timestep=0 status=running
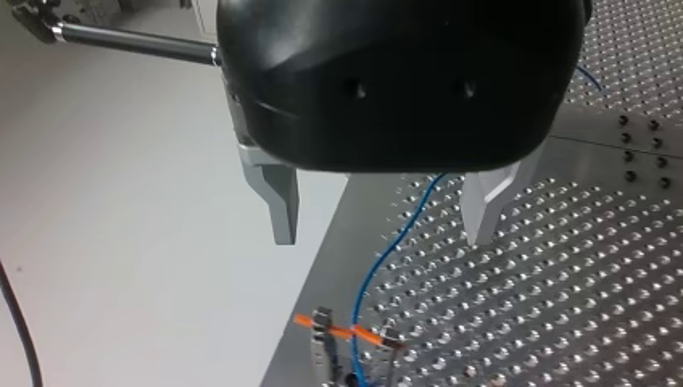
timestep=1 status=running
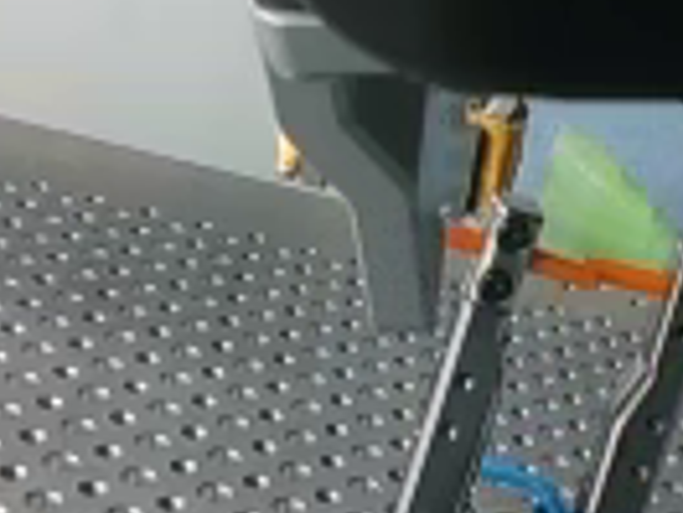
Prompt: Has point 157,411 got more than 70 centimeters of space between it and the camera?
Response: No.

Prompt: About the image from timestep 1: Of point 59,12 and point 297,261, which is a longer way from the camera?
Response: point 59,12

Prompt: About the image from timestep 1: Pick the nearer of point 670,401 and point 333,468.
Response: point 670,401

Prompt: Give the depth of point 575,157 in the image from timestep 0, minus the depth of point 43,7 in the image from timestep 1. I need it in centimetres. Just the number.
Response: -66.2

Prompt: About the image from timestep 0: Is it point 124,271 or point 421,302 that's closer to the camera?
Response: point 421,302

